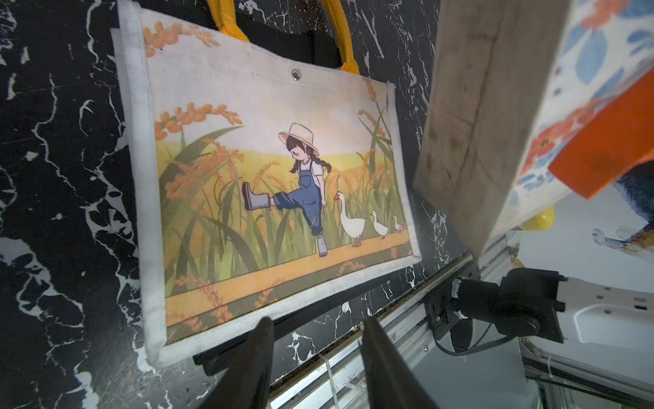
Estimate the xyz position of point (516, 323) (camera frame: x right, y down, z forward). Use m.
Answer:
(0.286, 0.169, 0.331)

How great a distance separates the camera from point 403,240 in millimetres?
325

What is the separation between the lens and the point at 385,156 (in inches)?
12.86

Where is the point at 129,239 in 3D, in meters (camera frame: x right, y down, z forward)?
(-0.151, 0.030, 0.181)

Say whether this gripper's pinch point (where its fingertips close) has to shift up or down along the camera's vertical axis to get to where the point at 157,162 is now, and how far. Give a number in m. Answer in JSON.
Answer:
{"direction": "up", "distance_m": 0.077}

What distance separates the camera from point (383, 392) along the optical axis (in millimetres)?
71

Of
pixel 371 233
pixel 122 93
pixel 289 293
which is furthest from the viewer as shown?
pixel 371 233

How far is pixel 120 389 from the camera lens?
0.17 metres

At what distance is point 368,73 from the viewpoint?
36.5 centimetres

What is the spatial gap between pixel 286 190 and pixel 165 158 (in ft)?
0.35

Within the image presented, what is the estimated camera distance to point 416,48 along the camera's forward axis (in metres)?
0.46

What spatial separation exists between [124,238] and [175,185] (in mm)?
56

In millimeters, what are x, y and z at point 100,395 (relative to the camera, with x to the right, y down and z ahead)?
(-156, 131, 163)

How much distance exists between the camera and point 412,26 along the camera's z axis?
46.1cm

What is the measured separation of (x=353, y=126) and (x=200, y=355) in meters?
0.28

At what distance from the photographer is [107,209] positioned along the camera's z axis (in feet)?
0.58

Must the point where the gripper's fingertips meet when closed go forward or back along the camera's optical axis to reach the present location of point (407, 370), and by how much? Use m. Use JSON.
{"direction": "back", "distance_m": 0.029}

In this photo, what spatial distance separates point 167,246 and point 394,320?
1.026ft

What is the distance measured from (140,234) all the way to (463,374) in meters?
0.55

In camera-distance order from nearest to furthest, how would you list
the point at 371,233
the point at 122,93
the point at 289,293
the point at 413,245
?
the point at 122,93
the point at 289,293
the point at 371,233
the point at 413,245

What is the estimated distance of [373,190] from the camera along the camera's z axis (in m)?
0.31

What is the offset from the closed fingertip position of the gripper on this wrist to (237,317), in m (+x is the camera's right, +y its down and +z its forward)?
(-0.070, 0.044, 0.101)

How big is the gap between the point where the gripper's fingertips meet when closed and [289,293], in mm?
142

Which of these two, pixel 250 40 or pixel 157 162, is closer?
pixel 157 162

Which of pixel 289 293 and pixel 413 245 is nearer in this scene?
pixel 289 293

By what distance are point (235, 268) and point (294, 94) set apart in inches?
7.00

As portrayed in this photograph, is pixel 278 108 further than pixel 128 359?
Yes
